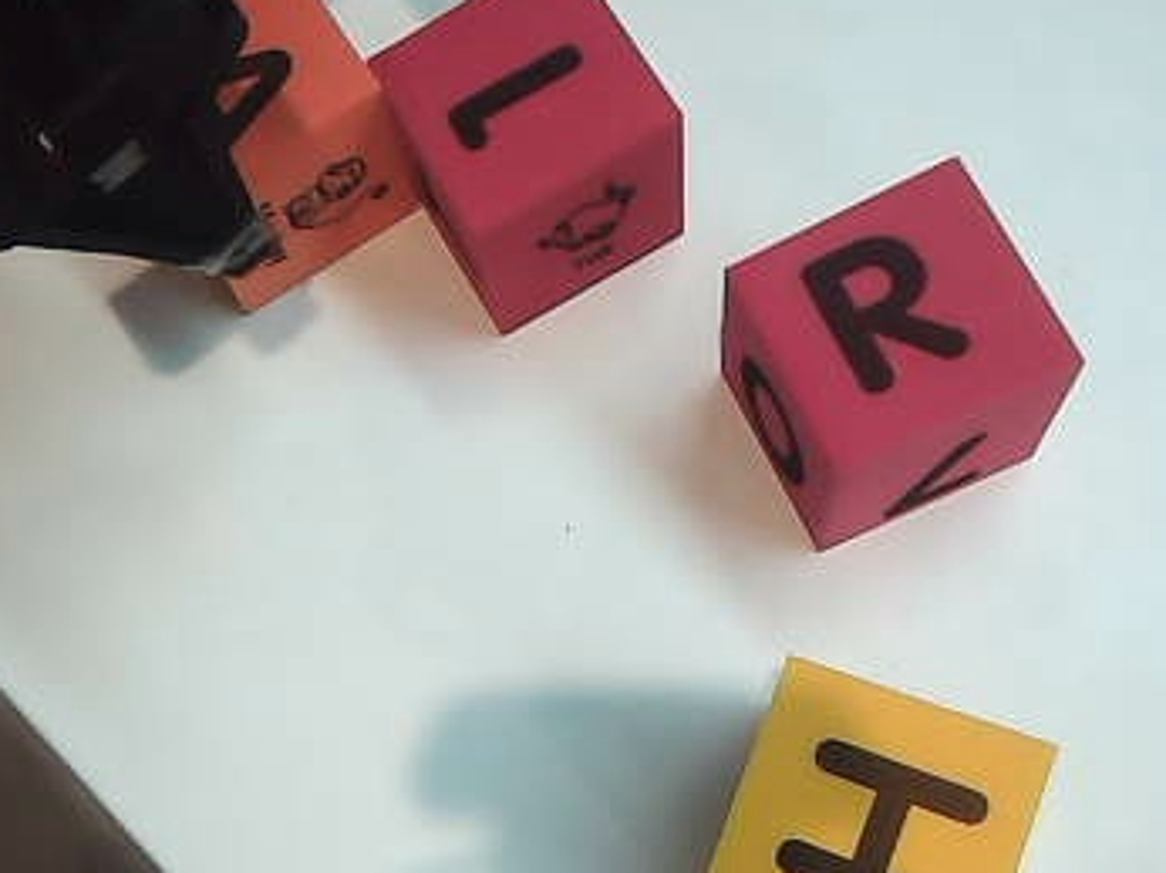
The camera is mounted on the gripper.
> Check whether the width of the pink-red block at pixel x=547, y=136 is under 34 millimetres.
nope
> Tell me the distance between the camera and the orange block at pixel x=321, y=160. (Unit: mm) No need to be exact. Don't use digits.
three hundred forty-four millimetres
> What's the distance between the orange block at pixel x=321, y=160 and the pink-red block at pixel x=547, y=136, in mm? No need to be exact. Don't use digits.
fifty-four millimetres
